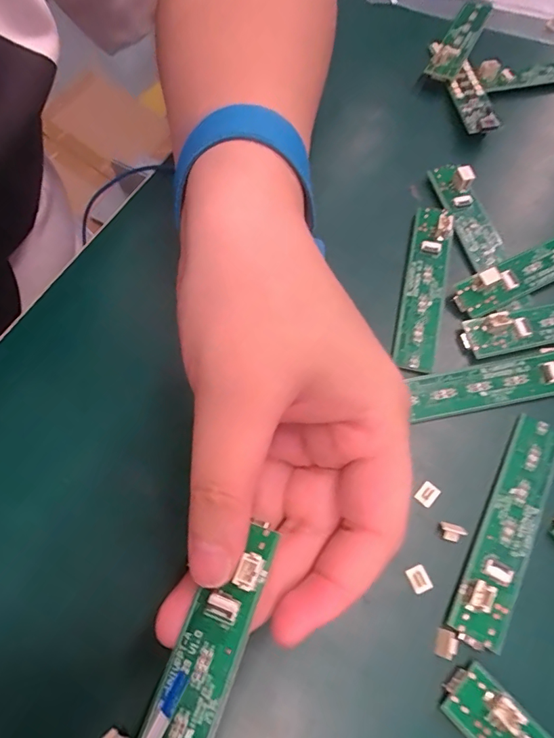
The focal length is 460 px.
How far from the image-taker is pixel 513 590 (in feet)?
0.494

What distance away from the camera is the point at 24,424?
18.9 centimetres

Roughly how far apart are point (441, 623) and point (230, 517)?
0.085 m

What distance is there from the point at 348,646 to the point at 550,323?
0.148 m

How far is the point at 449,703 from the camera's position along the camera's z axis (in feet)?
0.457

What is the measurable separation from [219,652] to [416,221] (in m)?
0.189

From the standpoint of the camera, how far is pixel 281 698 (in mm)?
145

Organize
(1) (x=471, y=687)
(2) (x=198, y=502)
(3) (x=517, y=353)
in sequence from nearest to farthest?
1. (2) (x=198, y=502)
2. (1) (x=471, y=687)
3. (3) (x=517, y=353)

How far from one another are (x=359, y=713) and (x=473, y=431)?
103mm

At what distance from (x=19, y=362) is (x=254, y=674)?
0.493ft

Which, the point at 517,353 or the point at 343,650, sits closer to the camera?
the point at 343,650

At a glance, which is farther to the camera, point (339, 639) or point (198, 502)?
point (339, 639)

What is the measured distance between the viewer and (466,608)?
0.487 ft

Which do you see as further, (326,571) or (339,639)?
(339,639)

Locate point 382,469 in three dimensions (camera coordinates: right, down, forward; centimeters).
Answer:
(2.8, 2.7, 12.3)

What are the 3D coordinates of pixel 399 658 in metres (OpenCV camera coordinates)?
(0.040, 0.094, 0.148)

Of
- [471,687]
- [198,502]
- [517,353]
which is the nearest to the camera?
[198,502]

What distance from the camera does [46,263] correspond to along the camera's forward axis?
0.249m

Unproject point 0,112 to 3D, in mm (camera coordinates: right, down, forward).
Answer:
(-100, -92, 164)

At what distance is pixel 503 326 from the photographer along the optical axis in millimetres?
185

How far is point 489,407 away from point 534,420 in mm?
17

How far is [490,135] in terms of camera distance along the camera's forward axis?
232mm

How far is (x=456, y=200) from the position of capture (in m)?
0.215
